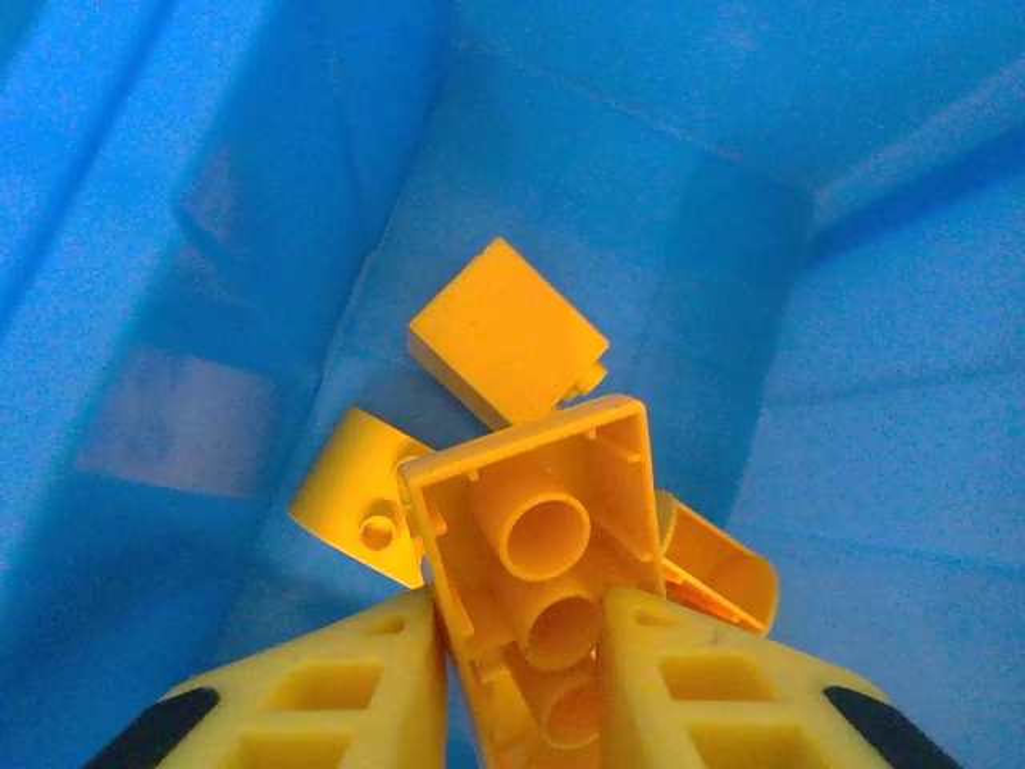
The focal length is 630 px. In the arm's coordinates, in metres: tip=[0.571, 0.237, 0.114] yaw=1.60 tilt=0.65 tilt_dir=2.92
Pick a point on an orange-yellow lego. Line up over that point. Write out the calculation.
Orange-yellow lego: pixel (537, 531)
Spot straight below the gripper: (521, 622)
Gap right in the image: about 0.000 m
Gap up in the image: about 0.013 m
Image right, in the arm's axes = (cos(yaw), sin(yaw)) = (cos(1.60), sin(1.60)) = (-0.029, 1.000)
Image up, in the arm's axes = (-sin(yaw), cos(yaw)) = (-1.000, -0.029)
Move = gap right * image right + gap up * image up = 0.000 * (-0.029, 1.000) + 0.013 * (-1.000, -0.029) = (-0.013, 0.000) m
Target = tip + move = (0.571, 0.237) + (-0.013, 0.000) = (0.558, 0.237) m
Distance to move = sqrt((-0.013)^2 + 0.000^2) = 0.013 m
Lined up to begin with (within 0.02 m)? 0.013 < 0.02, so yes
